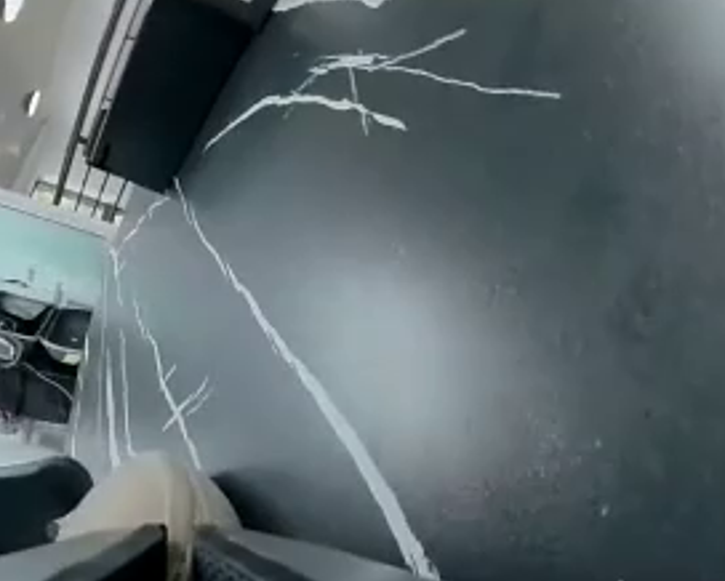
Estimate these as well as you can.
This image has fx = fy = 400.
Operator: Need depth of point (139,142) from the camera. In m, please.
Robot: 0.290 m
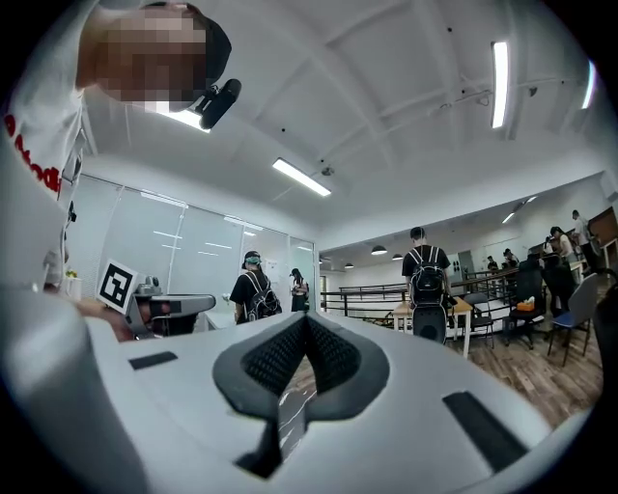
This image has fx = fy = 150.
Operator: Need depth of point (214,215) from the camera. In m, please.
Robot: 2.324 m
